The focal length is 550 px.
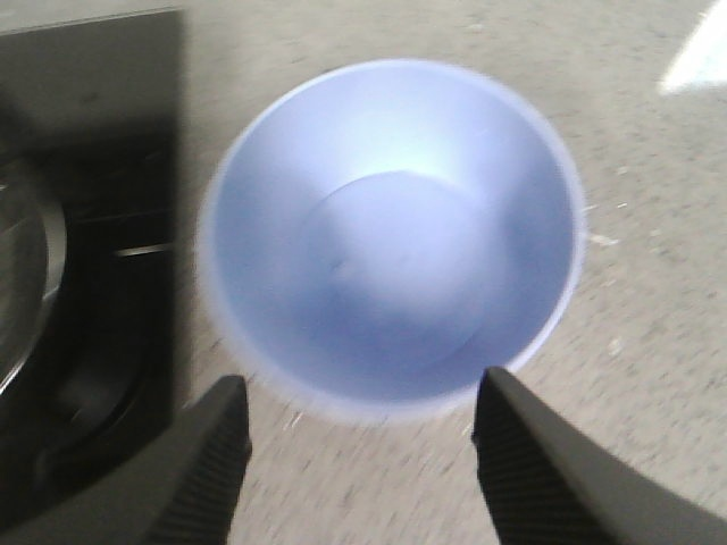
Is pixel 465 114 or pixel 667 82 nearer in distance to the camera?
pixel 465 114

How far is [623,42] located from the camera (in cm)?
33.7

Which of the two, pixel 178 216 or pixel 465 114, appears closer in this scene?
pixel 465 114

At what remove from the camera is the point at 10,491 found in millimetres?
259

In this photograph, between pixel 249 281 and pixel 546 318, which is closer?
pixel 546 318

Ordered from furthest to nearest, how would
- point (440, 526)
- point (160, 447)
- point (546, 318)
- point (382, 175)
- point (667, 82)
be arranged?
1. point (667, 82)
2. point (382, 175)
3. point (440, 526)
4. point (546, 318)
5. point (160, 447)

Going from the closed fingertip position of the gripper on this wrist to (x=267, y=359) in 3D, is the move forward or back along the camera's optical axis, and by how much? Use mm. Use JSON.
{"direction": "forward", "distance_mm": 88}

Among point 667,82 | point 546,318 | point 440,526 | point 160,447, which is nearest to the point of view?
point 160,447

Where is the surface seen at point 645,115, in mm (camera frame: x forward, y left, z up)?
(315, -156, 82)

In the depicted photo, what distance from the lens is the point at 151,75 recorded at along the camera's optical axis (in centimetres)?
34.6

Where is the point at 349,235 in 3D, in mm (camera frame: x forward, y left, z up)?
(291, 10, 13)

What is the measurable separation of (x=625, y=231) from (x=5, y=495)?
0.328m

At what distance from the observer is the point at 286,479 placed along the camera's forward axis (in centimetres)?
25.8

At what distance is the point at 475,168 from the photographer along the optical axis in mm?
267

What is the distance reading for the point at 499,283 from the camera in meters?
0.261

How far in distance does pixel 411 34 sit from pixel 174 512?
333 mm

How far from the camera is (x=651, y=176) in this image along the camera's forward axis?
301mm

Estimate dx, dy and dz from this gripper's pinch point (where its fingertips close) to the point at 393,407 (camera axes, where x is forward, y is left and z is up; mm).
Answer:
(80, -8, -20)

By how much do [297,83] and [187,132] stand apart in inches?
2.84

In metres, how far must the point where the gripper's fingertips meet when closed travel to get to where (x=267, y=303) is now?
0.143

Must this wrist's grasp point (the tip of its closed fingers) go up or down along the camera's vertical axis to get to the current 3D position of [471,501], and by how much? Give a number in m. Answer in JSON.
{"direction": "down", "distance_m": 0.075}

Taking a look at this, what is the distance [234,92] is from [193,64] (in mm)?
38

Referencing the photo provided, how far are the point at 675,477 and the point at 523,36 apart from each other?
0.837ft

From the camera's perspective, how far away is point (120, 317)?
0.287 metres

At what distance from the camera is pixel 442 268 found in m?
0.279

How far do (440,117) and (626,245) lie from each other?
117 millimetres

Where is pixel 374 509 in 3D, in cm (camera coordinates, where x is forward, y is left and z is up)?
(25.1, -0.3, -11.1)
